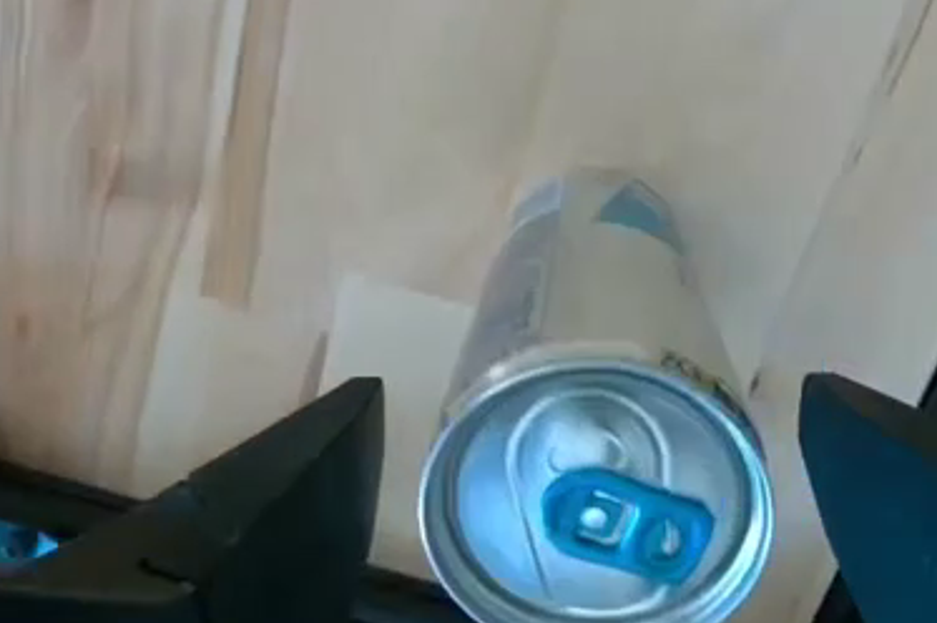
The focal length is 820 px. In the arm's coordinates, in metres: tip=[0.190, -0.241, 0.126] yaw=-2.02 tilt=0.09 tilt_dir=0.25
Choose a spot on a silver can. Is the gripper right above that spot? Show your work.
Silver can: at (596, 445)
Going straight down, the gripper lands at: (600, 406)
Gap right in the picture: about -0.001 m
Gap up in the picture: about -0.006 m
Picture right, in the arm's axes = (cos(yaw), sin(yaw)) = (cos(-2.02), sin(-2.02)) = (-0.434, -0.901)
Picture up, in the arm's axes = (-sin(yaw), cos(yaw)) = (0.901, -0.434)
Move = gap right * picture right + gap up * picture up = -0.001 * (-0.434, -0.901) + (-0.006) * (0.901, -0.434) = (-0.005, 0.004) m
New position = tip + move = (0.190, -0.241) + (-0.005, 0.004) = (0.185, -0.237) m
Length of the move = sqrt((-0.005)^2 + 0.004^2) = 0.006 m
Lined up (within 0.02 m)? 0.006 < 0.02, so yes
